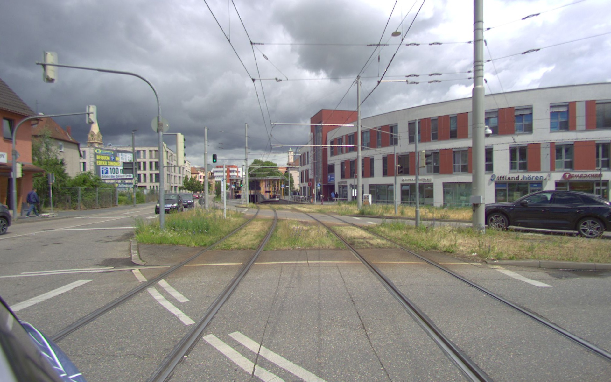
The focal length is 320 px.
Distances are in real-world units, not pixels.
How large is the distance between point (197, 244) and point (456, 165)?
36.1 m

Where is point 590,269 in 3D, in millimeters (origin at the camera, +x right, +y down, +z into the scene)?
(5969, 1595, 6541)

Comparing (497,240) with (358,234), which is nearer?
(497,240)

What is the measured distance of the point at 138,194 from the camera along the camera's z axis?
43.1 meters

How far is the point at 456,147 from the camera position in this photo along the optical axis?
37285 mm

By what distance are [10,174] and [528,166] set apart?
146ft

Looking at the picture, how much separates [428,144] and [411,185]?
538 centimetres

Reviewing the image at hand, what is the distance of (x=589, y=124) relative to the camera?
1259 inches

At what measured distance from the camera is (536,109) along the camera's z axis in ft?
110

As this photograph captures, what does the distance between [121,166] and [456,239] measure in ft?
148

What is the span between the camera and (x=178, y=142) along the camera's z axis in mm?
11228

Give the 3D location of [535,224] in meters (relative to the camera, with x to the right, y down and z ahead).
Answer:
(8.86, 1.28, 11.98)

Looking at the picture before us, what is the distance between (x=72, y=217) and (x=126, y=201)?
57.1ft

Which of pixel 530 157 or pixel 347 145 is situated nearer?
pixel 530 157

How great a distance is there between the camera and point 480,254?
799 cm

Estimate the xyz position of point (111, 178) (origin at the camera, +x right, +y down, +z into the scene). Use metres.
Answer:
(-25.27, -1.54, 42.44)

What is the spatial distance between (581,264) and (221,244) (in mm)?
9574

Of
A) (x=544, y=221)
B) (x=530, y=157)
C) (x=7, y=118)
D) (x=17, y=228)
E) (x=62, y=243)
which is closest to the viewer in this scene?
(x=62, y=243)

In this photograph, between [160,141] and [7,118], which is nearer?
[160,141]

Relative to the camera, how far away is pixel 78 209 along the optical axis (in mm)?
27092

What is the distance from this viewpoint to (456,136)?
123 feet

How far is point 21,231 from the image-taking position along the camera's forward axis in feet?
42.2

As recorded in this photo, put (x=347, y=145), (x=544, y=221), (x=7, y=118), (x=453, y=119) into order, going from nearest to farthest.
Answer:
1. (x=544, y=221)
2. (x=7, y=118)
3. (x=453, y=119)
4. (x=347, y=145)
